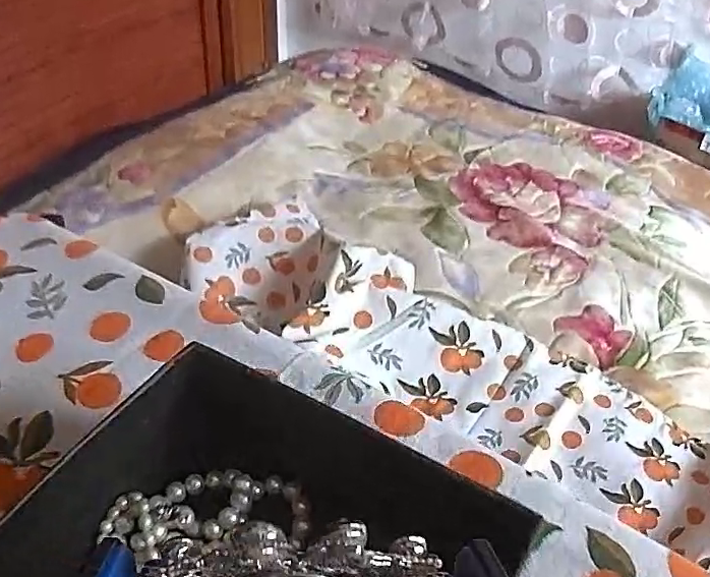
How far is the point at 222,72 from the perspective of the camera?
1.28m

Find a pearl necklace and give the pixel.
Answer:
(197, 500)

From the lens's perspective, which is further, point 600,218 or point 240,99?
point 240,99

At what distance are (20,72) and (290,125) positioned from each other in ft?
1.52

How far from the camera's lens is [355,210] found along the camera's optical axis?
91.3 centimetres

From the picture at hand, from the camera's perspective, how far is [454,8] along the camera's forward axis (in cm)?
185.5

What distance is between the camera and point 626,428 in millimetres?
590

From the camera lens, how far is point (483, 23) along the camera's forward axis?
1.84m

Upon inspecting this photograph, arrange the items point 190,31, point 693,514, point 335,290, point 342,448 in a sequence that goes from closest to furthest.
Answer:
1. point 342,448
2. point 693,514
3. point 335,290
4. point 190,31

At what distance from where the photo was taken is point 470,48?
6.262 feet

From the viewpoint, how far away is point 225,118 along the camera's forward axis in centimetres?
105.0

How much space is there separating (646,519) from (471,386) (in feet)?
0.74

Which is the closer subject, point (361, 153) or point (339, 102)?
point (361, 153)

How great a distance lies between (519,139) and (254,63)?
1.28 meters

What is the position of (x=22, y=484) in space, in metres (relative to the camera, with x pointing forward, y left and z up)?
(0.218, 0.134, -0.076)

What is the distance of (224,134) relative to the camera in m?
0.99

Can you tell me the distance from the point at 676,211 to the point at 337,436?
1.02 meters

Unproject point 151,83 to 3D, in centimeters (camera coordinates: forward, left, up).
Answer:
(111.5, 37.6, 40.3)
